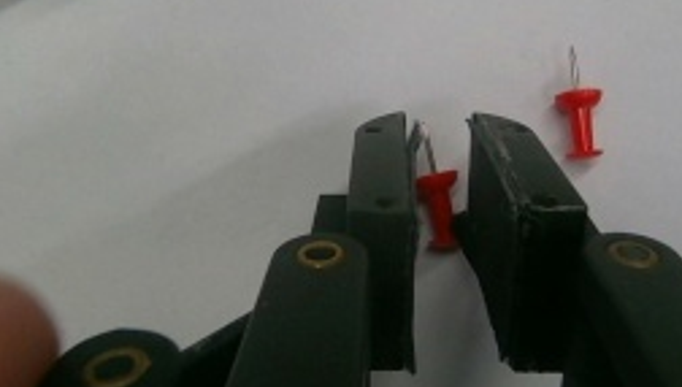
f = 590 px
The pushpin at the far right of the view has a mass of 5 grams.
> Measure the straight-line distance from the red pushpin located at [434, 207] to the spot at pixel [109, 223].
Roughly 5.7 centimeters
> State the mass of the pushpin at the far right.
5 grams
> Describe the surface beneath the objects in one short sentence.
The objects are on a plain, pale white or grey surface.
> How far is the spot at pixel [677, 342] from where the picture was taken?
Roughly 5.5 centimeters
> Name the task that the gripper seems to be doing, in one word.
Grasping
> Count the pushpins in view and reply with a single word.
Two
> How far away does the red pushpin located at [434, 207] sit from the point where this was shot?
Roughly 10.4 centimeters
